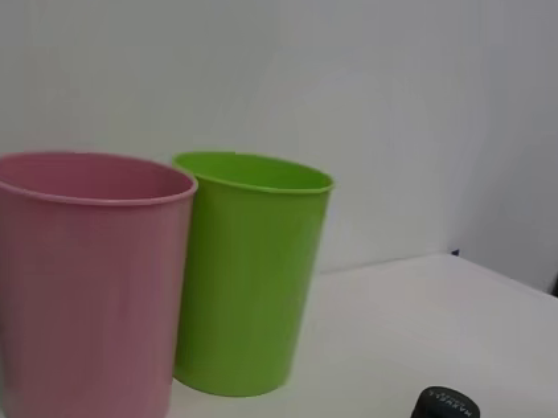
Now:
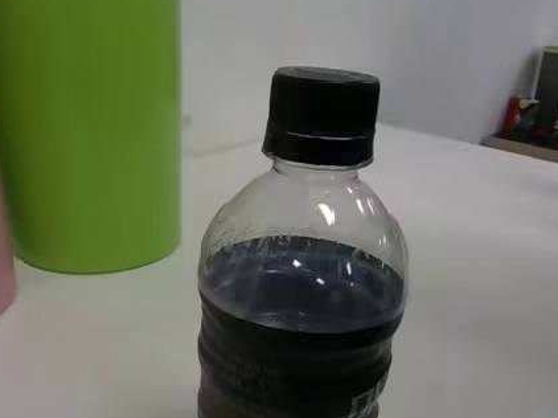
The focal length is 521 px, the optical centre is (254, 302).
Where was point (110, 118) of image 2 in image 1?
[265, 293]
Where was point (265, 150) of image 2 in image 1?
out of view
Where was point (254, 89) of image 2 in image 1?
[358, 228]
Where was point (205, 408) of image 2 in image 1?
out of view
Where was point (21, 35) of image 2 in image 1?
[219, 236]
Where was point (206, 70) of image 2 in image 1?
hidden
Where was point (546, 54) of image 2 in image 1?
out of view
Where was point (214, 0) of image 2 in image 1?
[339, 162]
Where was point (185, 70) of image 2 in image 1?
hidden
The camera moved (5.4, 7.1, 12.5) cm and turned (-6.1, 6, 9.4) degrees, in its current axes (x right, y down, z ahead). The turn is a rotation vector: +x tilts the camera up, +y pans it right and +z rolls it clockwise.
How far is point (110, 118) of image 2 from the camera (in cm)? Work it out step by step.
Match in image 1: (265, 293)
Lens distortion: small
With the camera's turn undone = (265, 293) rotated by (6.1, -6, -9.4) degrees = (204, 240)
Parallax in y = 240 - 118 = 122 px
Pixels from centre = 240 - 302 = -62 px
Depth = (focal length * move down - pixels from centre * move ahead) / parallax = (521 * 7.1 - (-62) * 12.5) / 122 = (3699.1 - (-775)) / 122 = 4474.1 / 122 = 36.7 cm
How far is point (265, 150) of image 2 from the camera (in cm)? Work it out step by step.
Match in image 1: out of view, so can't triangulate
Depth ~ 15.0 cm
